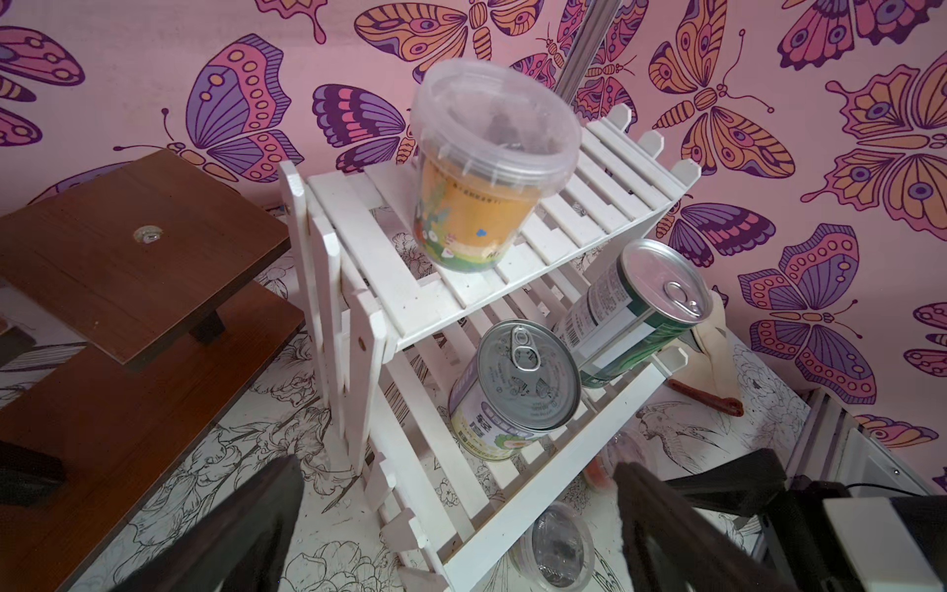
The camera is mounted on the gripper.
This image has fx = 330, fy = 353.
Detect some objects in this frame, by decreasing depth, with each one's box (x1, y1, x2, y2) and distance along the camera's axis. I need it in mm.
beige cloth bag: [666, 291, 743, 416]; 532 mm
clear plastic container: [583, 423, 655, 492]; 381 mm
brown wooden stand: [0, 282, 303, 591]; 306 mm
clear plastic container: [508, 502, 595, 592]; 303 mm
metal tin can: [552, 239, 713, 387]; 238 mm
metal tin can: [449, 319, 581, 461]; 217 mm
white slatted crate: [280, 105, 700, 592]; 122 mm
clear plastic container: [411, 59, 581, 272]; 111 mm

